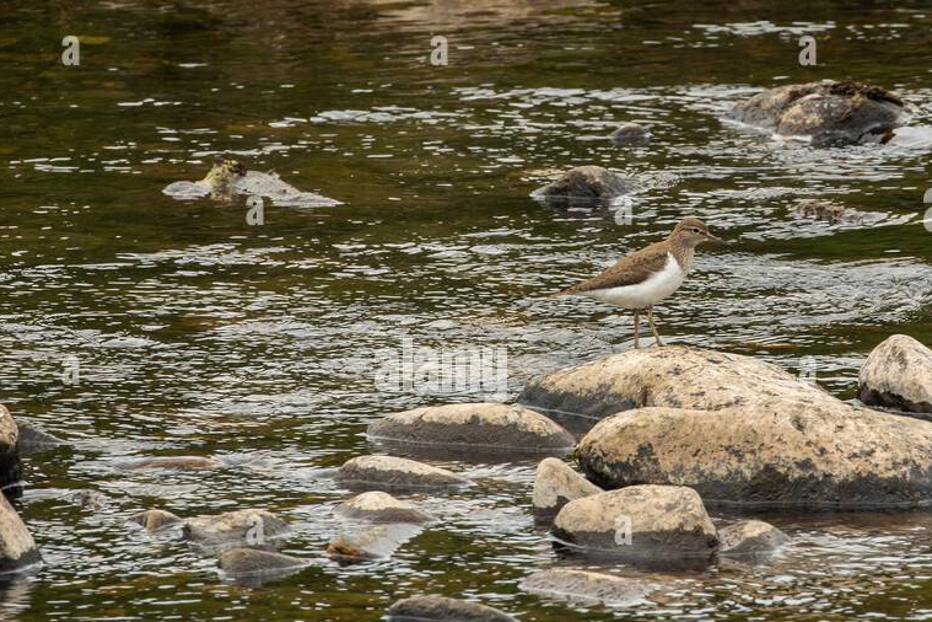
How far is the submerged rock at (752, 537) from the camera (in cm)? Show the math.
Edge pixels: (717, 538), (787, 536)
True size ≈ 38.0 cm
Size in pixels = √((787 - 717)² + (538 - 536)²) = 70 px
Focal length ≈ 2210 px
Distance = focal length · true size / size in pixels = 2210 · 38.0 / 70 = 1199.7 cm
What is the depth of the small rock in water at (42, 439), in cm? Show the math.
Edge pixels: (19, 441), (65, 441)
True size ≈ 30.7 cm
Size in pixels = 65 - 19 = 46 px
Distance = focal length · true size / size in pixels = 2210 · 30.7 / 46 = 1474.9 cm
